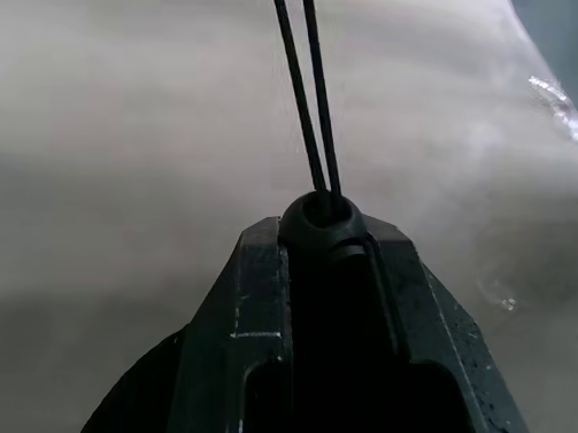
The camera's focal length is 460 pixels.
Prompt: If you stretched a string from the spot at (277, 277) straight to the spot at (572, 210), how long would it be?
A: 8.2 cm B: 17.9 cm
Response: B

Prompt: Which of the two, the spot at (572, 210) or the spot at (454, 338), is further from the camera?
A: the spot at (572, 210) B: the spot at (454, 338)
Response: A

Prompt: what is distance of the spot at (500, 250) to the camera
A: 17.4 cm B: 8.1 cm C: 81.3 cm D: 37.6 cm
Response: A

Prompt: what is distance of the spot at (277, 277) to the camera
A: 13.8 cm B: 6.9 cm
Response: B

